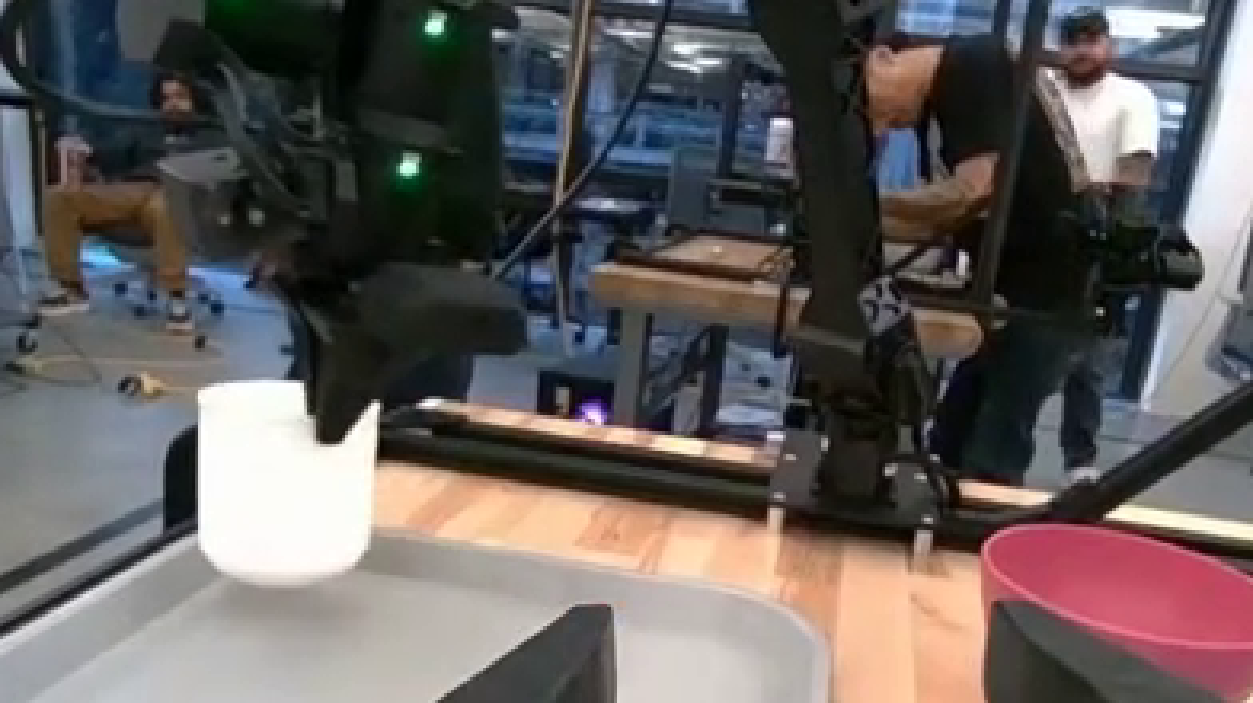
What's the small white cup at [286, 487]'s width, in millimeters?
82 mm.
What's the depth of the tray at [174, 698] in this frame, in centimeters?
45.1 cm.
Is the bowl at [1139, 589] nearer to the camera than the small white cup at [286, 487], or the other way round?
The small white cup.
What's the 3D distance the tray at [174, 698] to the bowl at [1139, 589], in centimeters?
49.9 cm.
